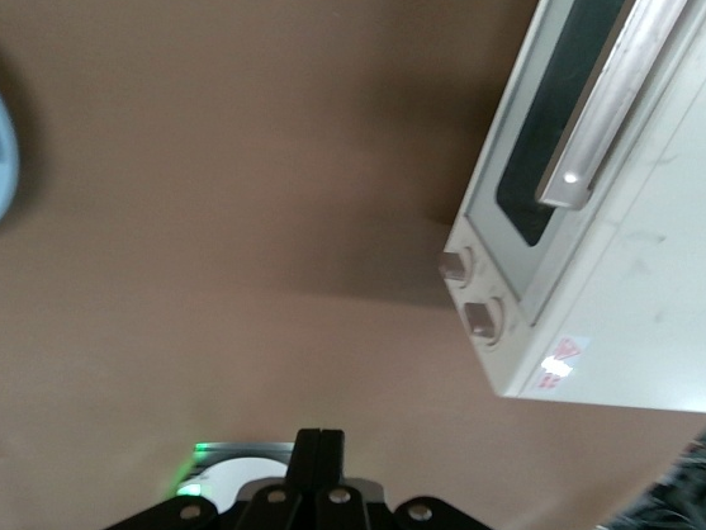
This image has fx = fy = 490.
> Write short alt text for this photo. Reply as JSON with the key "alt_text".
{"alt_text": "Wrist camera view of a white toaster oven on a plain brown surface, with part of a black gripper at the bottom edge"}
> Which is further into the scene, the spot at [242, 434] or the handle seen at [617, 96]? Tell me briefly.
It's the spot at [242, 434].
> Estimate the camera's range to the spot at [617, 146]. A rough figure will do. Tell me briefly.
About 10 inches from the camera.
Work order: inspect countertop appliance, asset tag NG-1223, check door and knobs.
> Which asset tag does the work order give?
NG-1223
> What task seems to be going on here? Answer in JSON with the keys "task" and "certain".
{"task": "Possibly approaching or operating the appliance with the gripper, though no contact is visible", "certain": false}
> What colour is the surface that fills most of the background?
Brown
